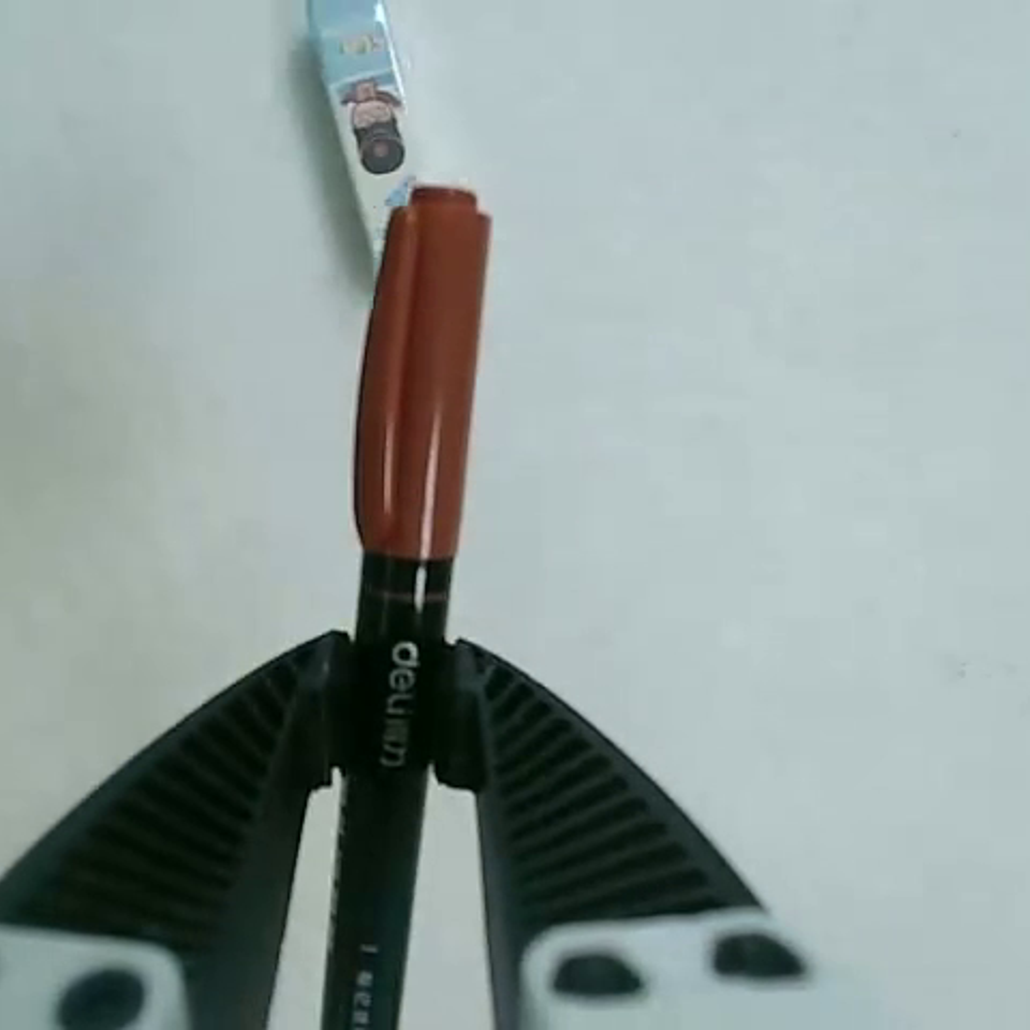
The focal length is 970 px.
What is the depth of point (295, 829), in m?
0.11
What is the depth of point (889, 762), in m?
0.24
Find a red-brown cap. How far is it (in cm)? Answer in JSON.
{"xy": [430, 295], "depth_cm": 12.0}
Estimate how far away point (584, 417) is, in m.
0.22
